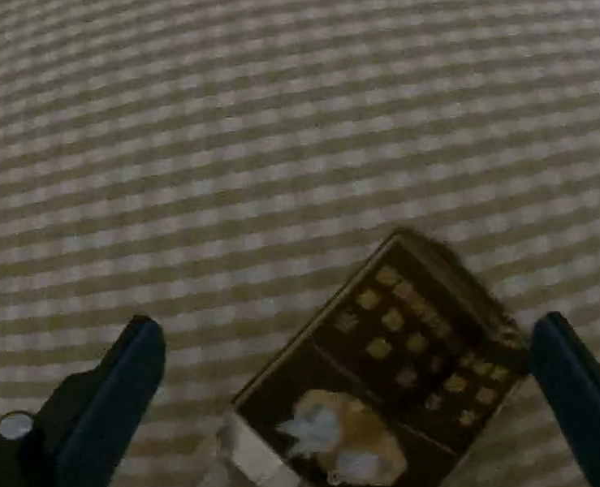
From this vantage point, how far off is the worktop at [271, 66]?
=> 163 mm.
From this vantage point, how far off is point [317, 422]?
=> 105 mm.
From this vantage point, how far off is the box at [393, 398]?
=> 108 mm.
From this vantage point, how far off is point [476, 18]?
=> 164 mm.
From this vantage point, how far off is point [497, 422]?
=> 127 mm.
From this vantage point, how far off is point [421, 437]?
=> 105 mm.
